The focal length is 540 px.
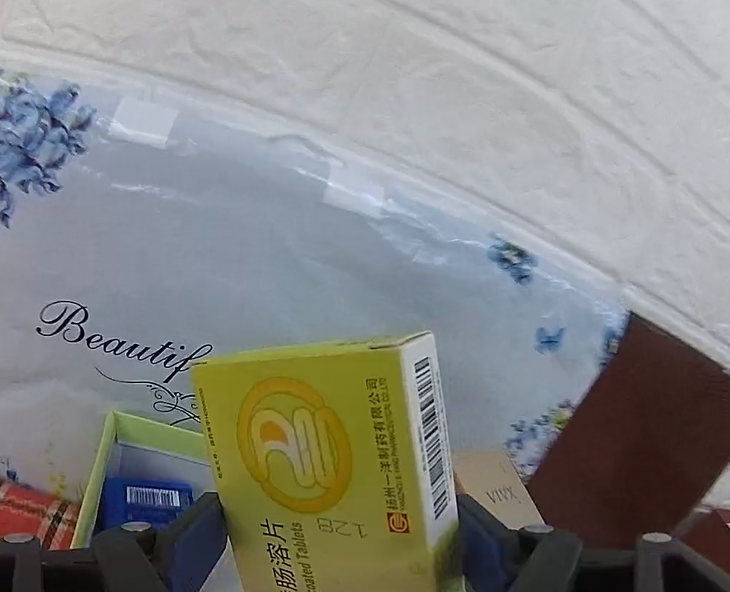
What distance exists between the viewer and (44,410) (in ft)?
0.92

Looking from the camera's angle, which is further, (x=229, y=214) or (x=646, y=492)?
(x=646, y=492)

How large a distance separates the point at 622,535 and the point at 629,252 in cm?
25.5

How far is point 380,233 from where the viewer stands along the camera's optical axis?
0.880 feet

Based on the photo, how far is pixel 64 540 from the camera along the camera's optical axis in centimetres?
27.1

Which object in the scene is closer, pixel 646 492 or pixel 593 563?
pixel 593 563

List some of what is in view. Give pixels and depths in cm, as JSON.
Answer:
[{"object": "green-rimmed open box", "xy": [105, 455], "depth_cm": 24.7}, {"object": "yellow medicine box", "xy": [338, 477], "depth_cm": 10.5}]

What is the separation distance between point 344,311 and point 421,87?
0.409ft

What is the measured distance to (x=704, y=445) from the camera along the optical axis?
1.227ft

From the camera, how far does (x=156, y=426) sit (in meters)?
0.28

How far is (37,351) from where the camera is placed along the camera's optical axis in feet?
0.86

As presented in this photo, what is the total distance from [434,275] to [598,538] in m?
0.29

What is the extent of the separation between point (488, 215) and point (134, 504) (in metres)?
0.26

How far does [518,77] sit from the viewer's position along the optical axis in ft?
0.88

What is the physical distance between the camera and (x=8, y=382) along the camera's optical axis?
0.27m

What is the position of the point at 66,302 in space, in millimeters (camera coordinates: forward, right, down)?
(255, -157, -1)

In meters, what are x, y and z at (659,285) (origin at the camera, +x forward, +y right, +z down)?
(0.331, 0.201, -0.013)

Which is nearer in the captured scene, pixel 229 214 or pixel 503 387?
pixel 229 214
